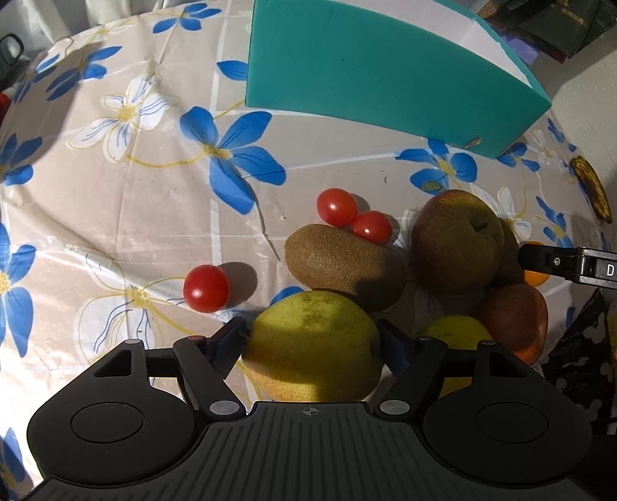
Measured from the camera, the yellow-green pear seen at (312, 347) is 4.3 inches away.
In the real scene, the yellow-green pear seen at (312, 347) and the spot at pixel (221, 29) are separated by 14.6 inches, point to point.
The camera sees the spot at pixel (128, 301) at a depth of 6.0 inches.
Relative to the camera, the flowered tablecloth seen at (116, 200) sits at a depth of 6.7 inches.
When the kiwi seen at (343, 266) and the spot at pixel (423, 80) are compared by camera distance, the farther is the spot at pixel (423, 80).
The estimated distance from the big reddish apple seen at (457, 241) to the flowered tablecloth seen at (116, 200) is 9.0 inches.
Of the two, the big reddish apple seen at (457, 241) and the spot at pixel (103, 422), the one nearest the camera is the spot at pixel (103, 422).
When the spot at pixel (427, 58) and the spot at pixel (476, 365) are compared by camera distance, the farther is the spot at pixel (427, 58).
